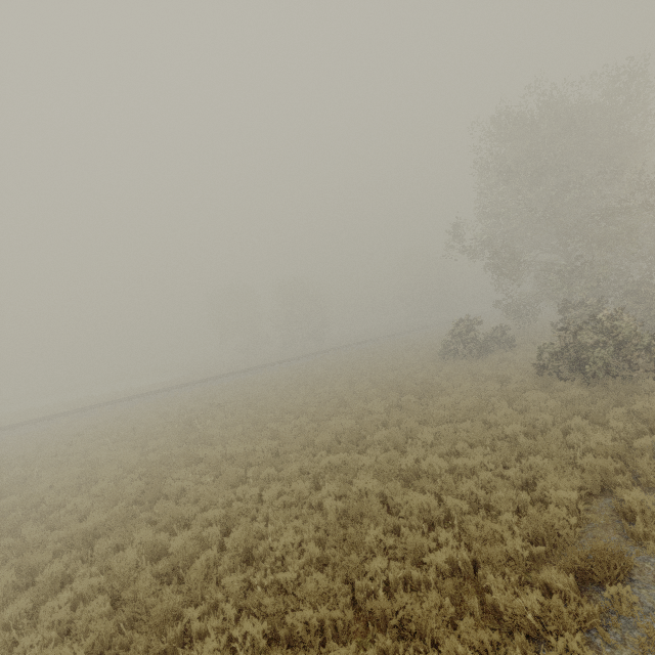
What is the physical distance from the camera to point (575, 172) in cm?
2231

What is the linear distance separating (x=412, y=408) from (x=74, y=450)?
1642 centimetres

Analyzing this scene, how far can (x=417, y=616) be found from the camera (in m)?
4.62

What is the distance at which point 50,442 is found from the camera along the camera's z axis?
19234 millimetres

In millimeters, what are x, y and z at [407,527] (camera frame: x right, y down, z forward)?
(1585, 3947, 6461)

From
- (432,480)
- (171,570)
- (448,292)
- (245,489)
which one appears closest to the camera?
(171,570)

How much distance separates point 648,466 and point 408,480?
16.8 feet

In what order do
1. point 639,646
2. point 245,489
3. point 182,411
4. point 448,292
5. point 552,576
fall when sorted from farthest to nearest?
1. point 448,292
2. point 182,411
3. point 245,489
4. point 552,576
5. point 639,646

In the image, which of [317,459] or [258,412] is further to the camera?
[258,412]

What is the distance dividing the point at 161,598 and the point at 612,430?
11.6m

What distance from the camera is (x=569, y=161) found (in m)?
21.7

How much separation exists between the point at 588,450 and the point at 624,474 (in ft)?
5.34

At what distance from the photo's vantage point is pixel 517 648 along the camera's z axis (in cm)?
408

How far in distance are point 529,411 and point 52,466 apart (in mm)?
20470

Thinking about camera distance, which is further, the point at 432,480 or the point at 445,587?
the point at 432,480

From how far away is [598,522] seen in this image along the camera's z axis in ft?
20.2

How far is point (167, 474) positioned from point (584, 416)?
1391cm

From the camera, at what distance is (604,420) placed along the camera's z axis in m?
9.36

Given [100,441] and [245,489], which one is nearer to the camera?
[245,489]

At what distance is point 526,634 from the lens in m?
4.41

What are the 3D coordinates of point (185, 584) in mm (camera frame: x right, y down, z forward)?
(-2751, 4995, 6355)

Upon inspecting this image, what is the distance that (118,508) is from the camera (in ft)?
31.0

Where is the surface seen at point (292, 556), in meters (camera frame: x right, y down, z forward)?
(-0.69, 4.48, 6.41)
